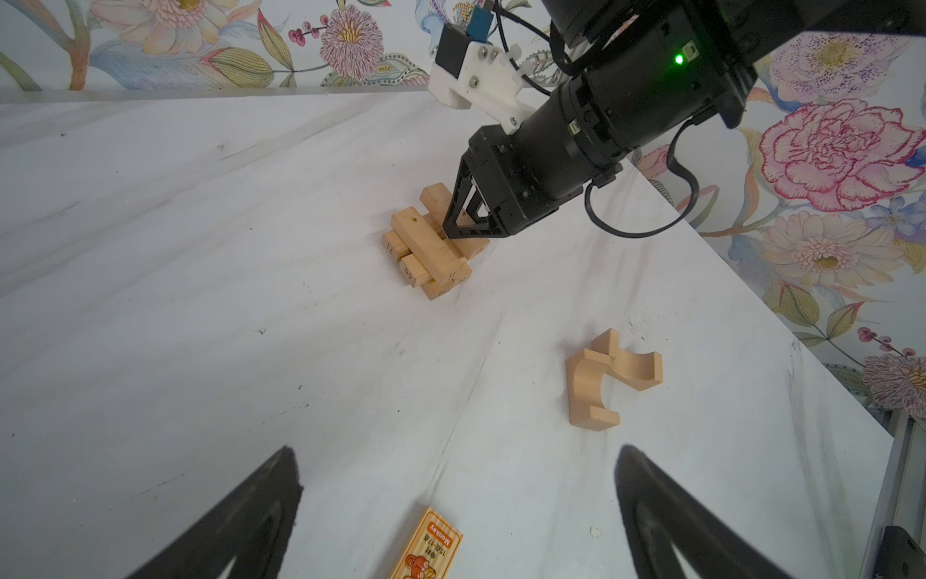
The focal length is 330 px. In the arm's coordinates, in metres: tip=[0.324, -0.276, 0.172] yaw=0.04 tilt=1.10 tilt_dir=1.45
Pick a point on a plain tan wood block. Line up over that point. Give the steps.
Plain tan wood block: at (429, 248)
Going straight down, the gripper lands at: (384, 503)
Gap right in the image ≈ 0.013 m
Gap up in the image ≈ 0.178 m
Image right, in the arm's axes = (cos(yaw), sin(yaw)) = (cos(0.04), sin(0.04)) = (0.999, 0.040)
Image up, in the arm's axes = (-sin(yaw), cos(yaw)) = (-0.040, 0.999)
Move = gap right * image right + gap up * image up = 0.013 * (0.999, 0.040) + 0.178 * (-0.040, 0.999) = (0.006, 0.178) m
Target = tip + move = (0.324, -0.276) + (0.006, 0.178) = (0.330, -0.098) m
Length of the move = sqrt(0.006^2 + 0.178^2) = 0.178 m
Already lined up (within 0.02 m)? 0.178 >= 0.02, so no
